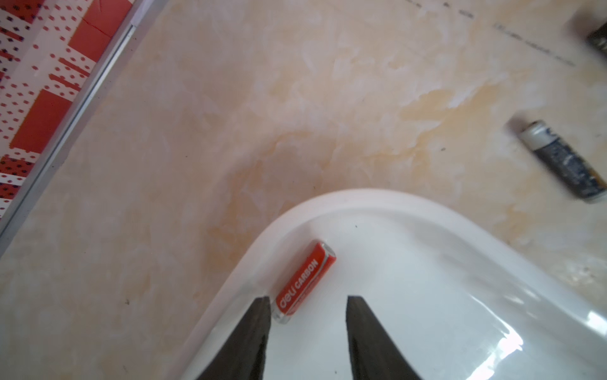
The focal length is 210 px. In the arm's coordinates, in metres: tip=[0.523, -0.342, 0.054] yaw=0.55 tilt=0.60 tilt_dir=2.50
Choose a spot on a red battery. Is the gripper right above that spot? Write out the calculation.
Red battery: pixel (313, 269)
Going straight down, the gripper lands at: (318, 286)
Offset right in the picture ≈ -0.003 m
Offset up in the picture ≈ 0.009 m
Picture right, in the arm's axes = (cos(yaw), sin(yaw)) = (cos(0.55), sin(0.55)) = (0.853, 0.523)
Picture up, in the arm's axes = (-sin(yaw), cos(yaw)) = (-0.523, 0.853)
Move = offset right × picture right + offset up × picture up = -0.003 × (0.853, 0.523) + 0.009 × (-0.523, 0.853) = (-0.007, 0.006) m
Goal = tip + move = (0.523, -0.342) + (-0.007, 0.006) = (0.516, -0.336) m
Distance to move = √((-0.007)² + 0.006²) = 0.009 m
Lined up (within 0.02 m)? 0.009 < 0.02, so yes
